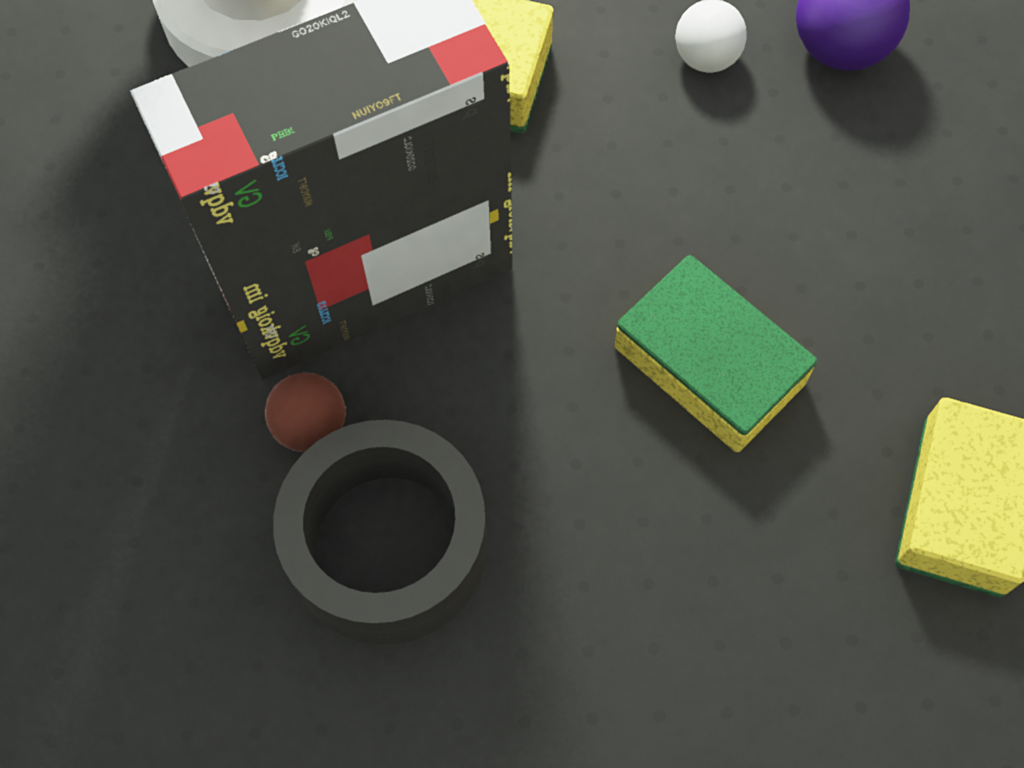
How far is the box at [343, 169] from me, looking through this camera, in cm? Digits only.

59.9

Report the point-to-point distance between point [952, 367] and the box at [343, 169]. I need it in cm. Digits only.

36.4

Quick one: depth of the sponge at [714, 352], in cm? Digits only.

71.0

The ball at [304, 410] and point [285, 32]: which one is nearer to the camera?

point [285, 32]

